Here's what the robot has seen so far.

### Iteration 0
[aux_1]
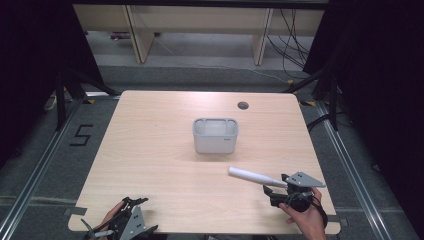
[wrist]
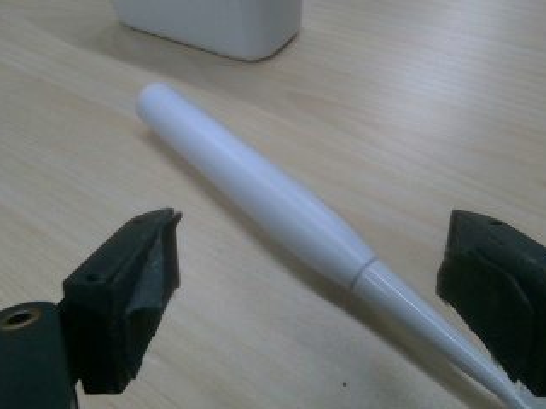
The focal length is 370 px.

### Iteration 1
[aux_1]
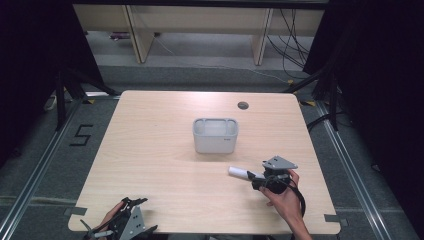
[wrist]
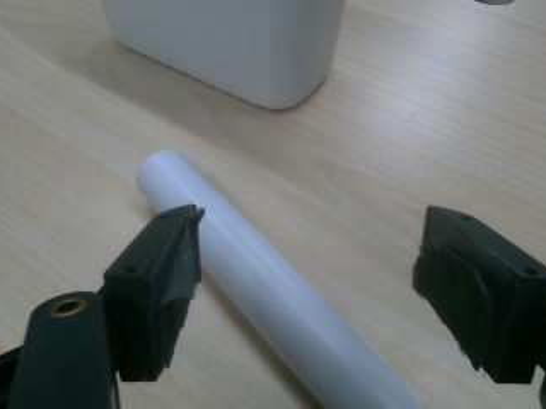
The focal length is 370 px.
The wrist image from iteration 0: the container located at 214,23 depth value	237mm
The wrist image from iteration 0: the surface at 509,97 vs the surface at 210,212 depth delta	44mm
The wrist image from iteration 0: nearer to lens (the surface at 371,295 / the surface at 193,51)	the surface at 371,295
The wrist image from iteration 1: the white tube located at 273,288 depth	130mm
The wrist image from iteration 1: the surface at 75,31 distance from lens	252mm
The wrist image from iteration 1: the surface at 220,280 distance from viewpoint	141mm
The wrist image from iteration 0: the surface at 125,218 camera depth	175mm
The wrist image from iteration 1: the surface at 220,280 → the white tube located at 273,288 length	23mm
